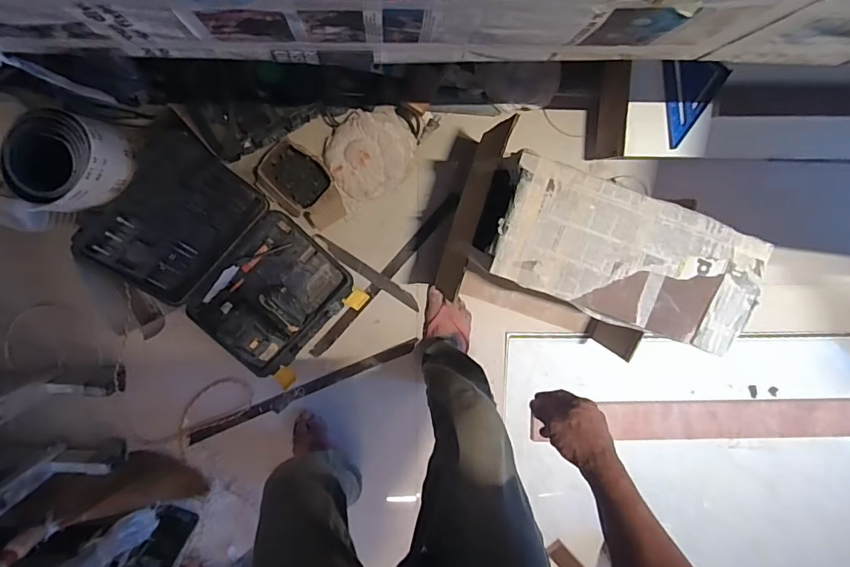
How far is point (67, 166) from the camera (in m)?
0.78
